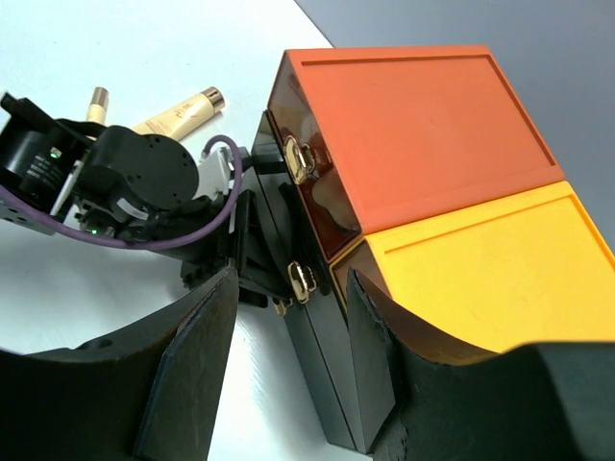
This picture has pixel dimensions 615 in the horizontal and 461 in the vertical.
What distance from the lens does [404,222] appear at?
27.3 centimetres

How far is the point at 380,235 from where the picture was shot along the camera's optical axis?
26.2 centimetres

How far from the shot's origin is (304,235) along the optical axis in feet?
1.143

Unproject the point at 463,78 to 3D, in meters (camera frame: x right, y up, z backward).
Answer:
(0.150, 0.152, -0.358)

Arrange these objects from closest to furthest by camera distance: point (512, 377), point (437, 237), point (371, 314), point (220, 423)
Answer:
point (512, 377) → point (371, 314) → point (437, 237) → point (220, 423)

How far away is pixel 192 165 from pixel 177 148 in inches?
0.66

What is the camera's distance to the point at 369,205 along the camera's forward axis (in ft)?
0.881

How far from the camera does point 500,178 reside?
0.321m

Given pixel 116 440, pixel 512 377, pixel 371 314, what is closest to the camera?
pixel 512 377

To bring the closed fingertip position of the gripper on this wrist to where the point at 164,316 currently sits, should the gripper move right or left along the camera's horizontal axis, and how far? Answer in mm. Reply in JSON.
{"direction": "left", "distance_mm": 30}

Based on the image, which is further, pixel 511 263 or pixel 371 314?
pixel 511 263

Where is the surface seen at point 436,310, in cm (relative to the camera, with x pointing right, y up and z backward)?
(8.7, -5.0, -25.3)

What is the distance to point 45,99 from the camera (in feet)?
1.513

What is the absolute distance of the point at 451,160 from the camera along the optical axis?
311mm

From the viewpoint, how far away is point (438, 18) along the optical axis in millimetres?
512

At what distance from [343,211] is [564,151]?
0.373 meters

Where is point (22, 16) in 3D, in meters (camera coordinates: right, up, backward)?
(-0.377, 0.290, -0.494)

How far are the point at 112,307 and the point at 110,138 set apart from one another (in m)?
0.218

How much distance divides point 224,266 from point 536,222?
10.82 inches

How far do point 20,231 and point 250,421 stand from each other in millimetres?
318

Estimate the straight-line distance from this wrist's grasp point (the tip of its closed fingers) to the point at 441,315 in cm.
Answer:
14.6

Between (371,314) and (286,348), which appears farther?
(286,348)

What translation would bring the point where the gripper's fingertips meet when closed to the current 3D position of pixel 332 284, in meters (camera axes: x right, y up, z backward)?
(0.027, -0.025, -0.173)

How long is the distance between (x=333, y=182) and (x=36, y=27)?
49.6 cm

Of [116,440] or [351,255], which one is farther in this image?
[351,255]

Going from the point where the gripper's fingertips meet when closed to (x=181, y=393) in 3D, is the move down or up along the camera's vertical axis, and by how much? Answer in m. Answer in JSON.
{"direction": "down", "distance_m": 0.018}

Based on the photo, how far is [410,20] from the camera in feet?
1.783
